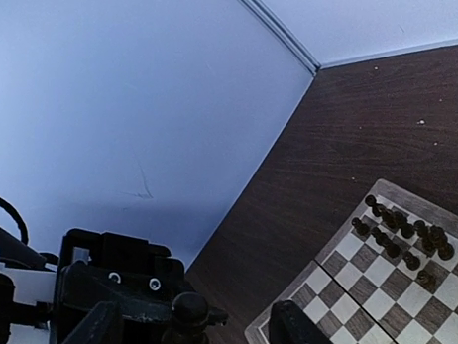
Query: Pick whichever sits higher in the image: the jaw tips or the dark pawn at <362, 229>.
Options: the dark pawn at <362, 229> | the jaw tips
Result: the dark pawn at <362, 229>
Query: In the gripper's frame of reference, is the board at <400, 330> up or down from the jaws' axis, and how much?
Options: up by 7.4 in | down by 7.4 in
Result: down by 7.4 in
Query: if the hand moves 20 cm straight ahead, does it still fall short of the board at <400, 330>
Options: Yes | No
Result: No
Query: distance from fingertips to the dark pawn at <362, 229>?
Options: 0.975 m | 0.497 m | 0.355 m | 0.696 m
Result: 0.355 m
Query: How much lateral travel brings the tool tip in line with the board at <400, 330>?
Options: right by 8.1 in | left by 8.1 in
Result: right by 8.1 in
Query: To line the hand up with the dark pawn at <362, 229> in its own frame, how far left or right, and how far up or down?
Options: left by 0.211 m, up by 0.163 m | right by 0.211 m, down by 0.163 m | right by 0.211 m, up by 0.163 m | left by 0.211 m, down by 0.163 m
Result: right by 0.211 m, down by 0.163 m
